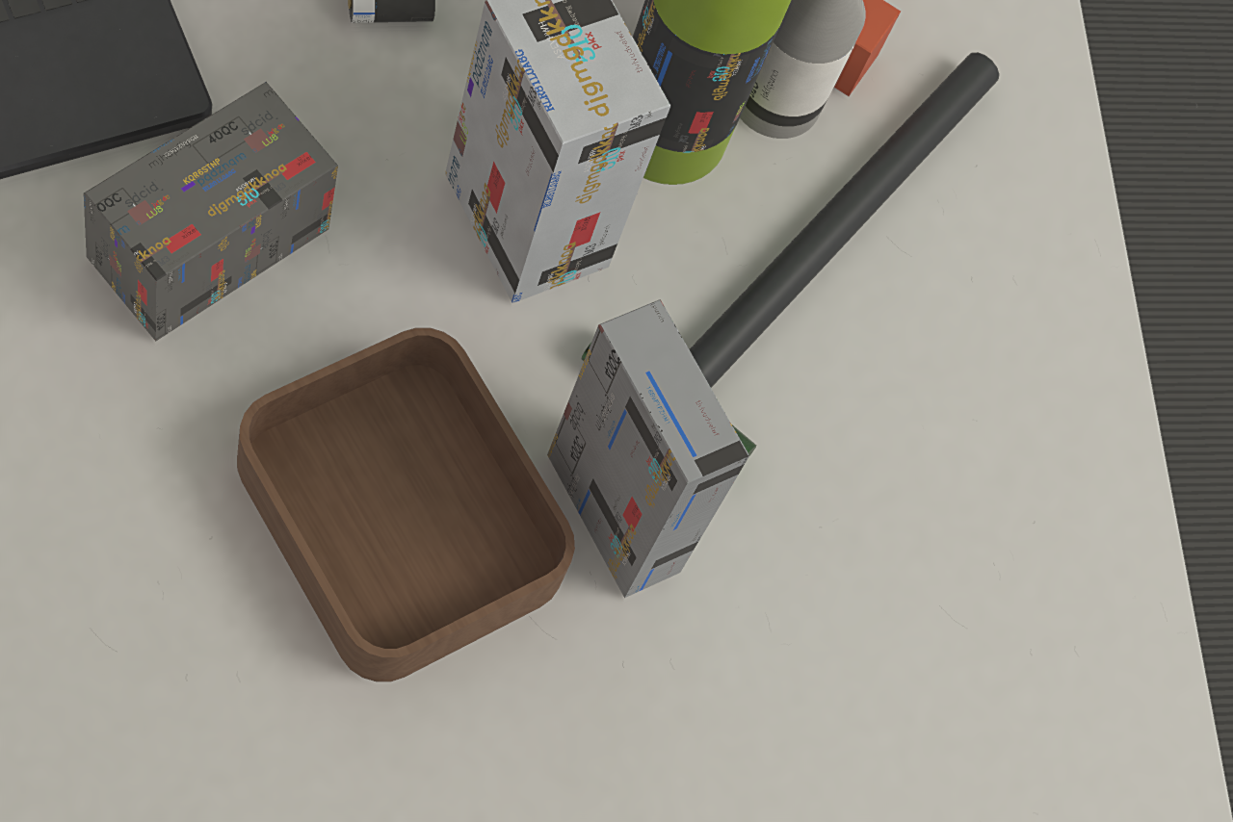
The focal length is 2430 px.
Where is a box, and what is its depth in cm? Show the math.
Pixel: (209, 210)
Endpoints: (103, 277), (316, 139)
Apparent span = √((316 - 103)² + (277 - 139)²) = 254 px
Actual span ≈ 14.4 cm
Depth = focal length × actual span / apparent span = 2430 × 14.4 / 254 = 137.8 cm
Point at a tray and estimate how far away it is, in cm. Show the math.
Pixel: (403, 502)
Endpoints: (328, 365), (481, 637)
Apparent span = √((481 - 328)² + (637 - 365)²) = 312 px
Actual span ≈ 17.2 cm
Depth = focal length × actual span / apparent span = 2430 × 17.2 / 312 = 134.0 cm
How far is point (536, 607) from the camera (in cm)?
134.3
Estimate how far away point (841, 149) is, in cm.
150.2
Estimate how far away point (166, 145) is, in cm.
133.3
